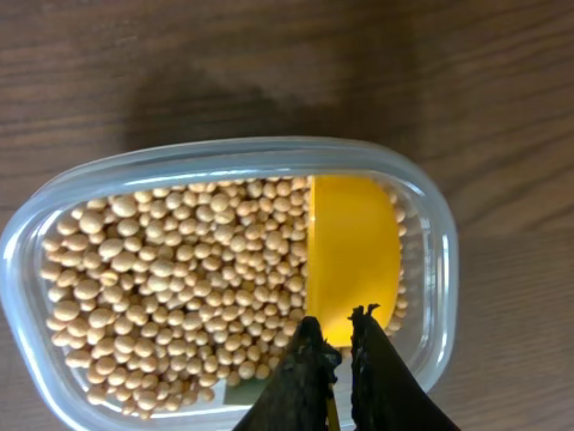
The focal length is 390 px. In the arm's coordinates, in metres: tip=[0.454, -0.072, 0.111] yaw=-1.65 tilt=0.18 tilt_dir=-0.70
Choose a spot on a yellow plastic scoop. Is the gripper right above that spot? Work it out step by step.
Yellow plastic scoop: pixel (353, 244)
Going straight down, the gripper lands at: (311, 256)
Gap right in the image ≈ 0.017 m
Gap up in the image ≈ 0.004 m
Image right, in the arm's axes = (cos(yaw), sin(yaw)) = (cos(-1.65), sin(-1.65)) = (-0.079, -0.997)
Image up, in the arm's axes = (-sin(yaw), cos(yaw)) = (0.997, -0.079)
Move = gap right * image right + gap up * image up = 0.017 * (-0.079, -0.997) + 0.004 * (0.997, -0.079) = (0.003, -0.017) m
Goal = tip + move = (0.454, -0.072) + (0.003, -0.017) = (0.457, -0.089) m
Length of the move = sqrt(0.003^2 + (-0.017)^2) = 0.017 m
Lined up (within 0.02 m)? 0.017 < 0.02, so yes
